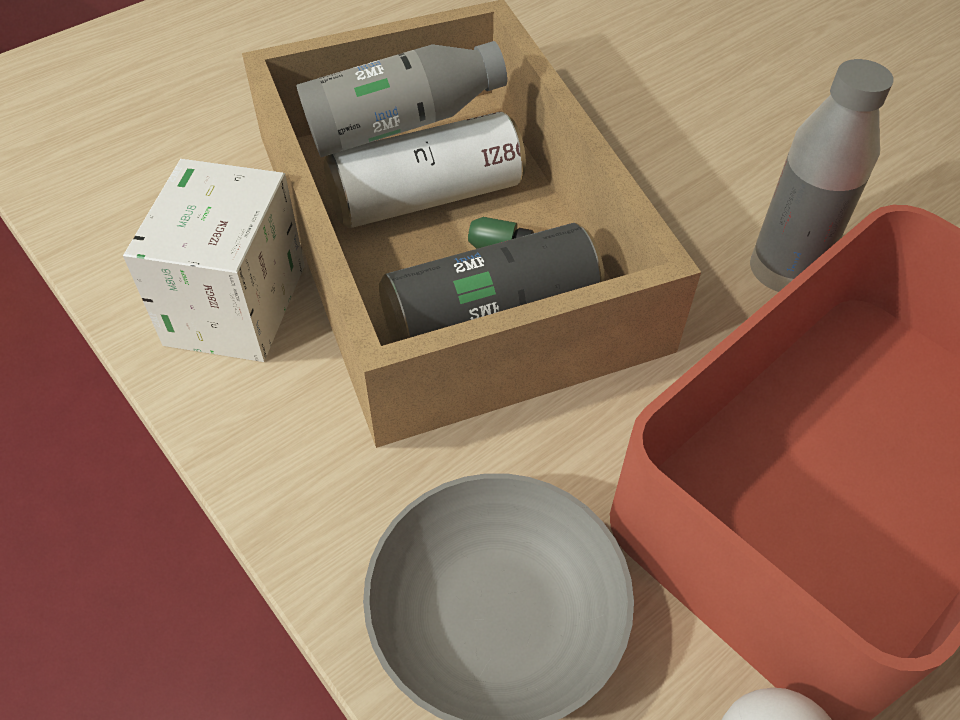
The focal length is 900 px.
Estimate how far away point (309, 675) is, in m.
1.263
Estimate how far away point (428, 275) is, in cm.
53.2
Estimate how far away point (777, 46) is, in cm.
77.4
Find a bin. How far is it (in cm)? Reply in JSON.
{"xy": [819, 472], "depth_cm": 51.5}
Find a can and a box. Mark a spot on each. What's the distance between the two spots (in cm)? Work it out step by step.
Can: pixel (489, 280), depth: about 53.5 cm
Box: pixel (218, 259), depth: about 50.1 cm
Offset in the image plane: about 15.2 cm
Depth offset = 53.5 - 50.1 = 3.4 cm
Total distance = sqrt(offset in the image plane^2 + depth offset^2) = sqrt(15.2^2 + 3.4^2) = 15.6 cm
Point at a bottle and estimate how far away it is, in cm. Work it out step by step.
Location: (823, 174)
Opposite edges: (771, 288), (875, 62)
Apparent span = sqrt((875 - 771)^2 + (288 - 62)^2) = 249 px
True span: about 15.7 cm
Distance from the camera = focal length * true span / apparent span = 900 * 15.7 / 249 = 56.7 cm
